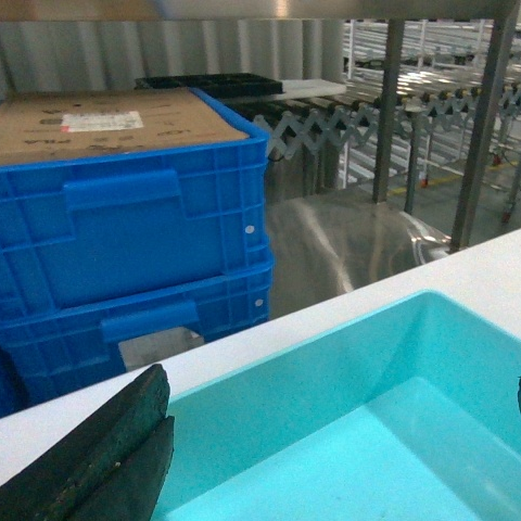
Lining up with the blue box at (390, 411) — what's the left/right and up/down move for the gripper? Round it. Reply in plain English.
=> 6 cm to the right and 25 cm down to line up with the blue box at (390, 411).
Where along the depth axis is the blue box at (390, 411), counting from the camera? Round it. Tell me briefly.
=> 41 cm from the camera.
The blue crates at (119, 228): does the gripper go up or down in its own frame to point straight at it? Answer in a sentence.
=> To aim directly at the blue crates at (119, 228), the end effector must shift, in its own frame, down.
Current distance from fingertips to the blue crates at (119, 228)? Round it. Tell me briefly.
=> Approximately 42 cm.
